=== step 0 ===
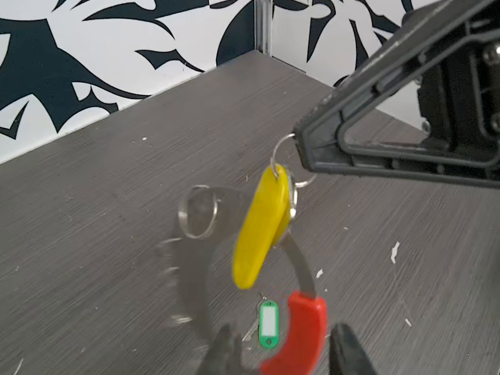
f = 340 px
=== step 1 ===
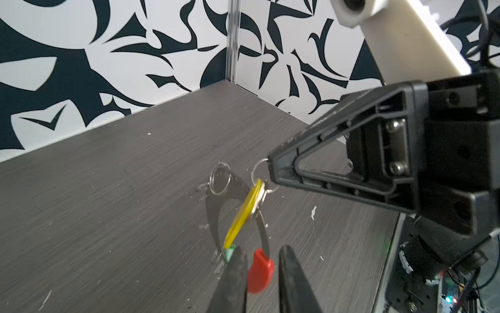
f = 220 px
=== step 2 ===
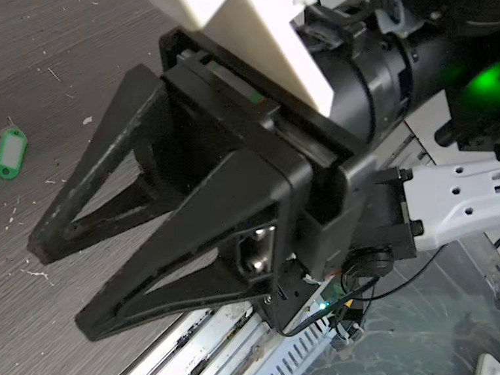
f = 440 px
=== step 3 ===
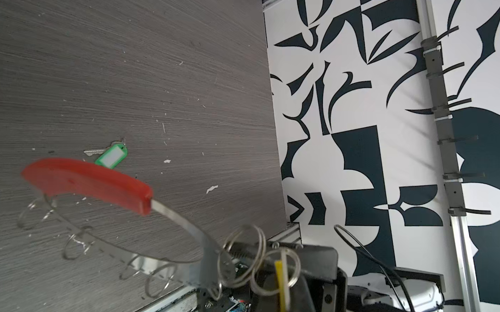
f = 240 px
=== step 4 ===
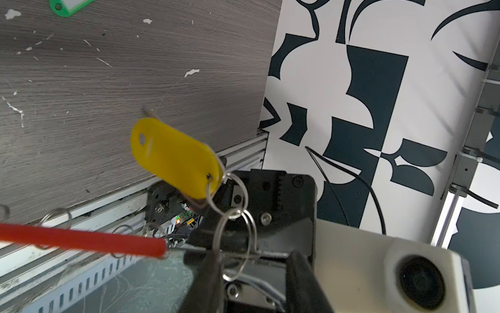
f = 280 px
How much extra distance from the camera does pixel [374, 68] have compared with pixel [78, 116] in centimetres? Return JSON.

{"value_cm": 31.1}

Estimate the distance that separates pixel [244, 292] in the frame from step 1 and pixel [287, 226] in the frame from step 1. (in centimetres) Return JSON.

{"value_cm": 39.6}

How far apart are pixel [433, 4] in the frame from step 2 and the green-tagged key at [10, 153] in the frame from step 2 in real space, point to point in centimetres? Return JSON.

{"value_cm": 35.0}

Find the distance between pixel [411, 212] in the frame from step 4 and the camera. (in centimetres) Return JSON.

{"value_cm": 64.6}

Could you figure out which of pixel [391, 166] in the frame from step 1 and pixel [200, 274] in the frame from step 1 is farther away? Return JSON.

{"value": "pixel [200, 274] in the frame from step 1"}

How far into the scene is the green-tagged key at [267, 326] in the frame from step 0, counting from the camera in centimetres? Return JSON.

{"value_cm": 40.4}

